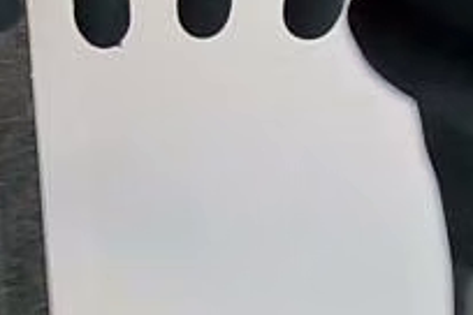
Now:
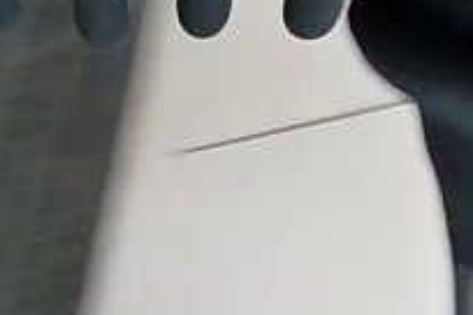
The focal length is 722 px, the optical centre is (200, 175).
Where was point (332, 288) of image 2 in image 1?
[222, 105]
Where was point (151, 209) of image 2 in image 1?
[41, 106]
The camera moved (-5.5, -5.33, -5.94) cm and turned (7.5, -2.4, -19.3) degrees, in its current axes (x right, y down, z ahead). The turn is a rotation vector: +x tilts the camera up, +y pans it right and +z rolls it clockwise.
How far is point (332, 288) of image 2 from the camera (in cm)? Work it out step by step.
Same point in image 1: (222, 105)
Lens distortion: small
Without the rotation = (222, 105) rotated by (-7.5, 2.4, 19.3) degrees = (258, 214)
Disparity in x = 258 - 332 = -74 px
Pixels from centre = 258 - 200 = 58 px
Depth = (focal length × move right - pixels from centre × move ahead) / disparity = (722 × (-5.5) - 58 × (-5.94)) / (-74) = (-3971 - (-344.52)) / (-74) = -3626.48 / (-74) = 49.0 cm
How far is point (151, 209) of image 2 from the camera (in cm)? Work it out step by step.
Same point in image 1: (41, 106)
Lens distortion: small
Without the rotation = (41, 106) rotated by (-7.5, 2.4, 19.3) degrees = (89, 156)
Disparity in x = 89 - 151 = -62 px
Pixels from centre = 89 - 200 = -111 px
Depth = (focal length × move right - pixels from centre × move ahead) / disparity = (722 × (-5.5) - (-111) × (-5.94)) / (-62) = (-3971 - 659.34) / (-62) = -4630.34 / (-62) = 74.7 cm
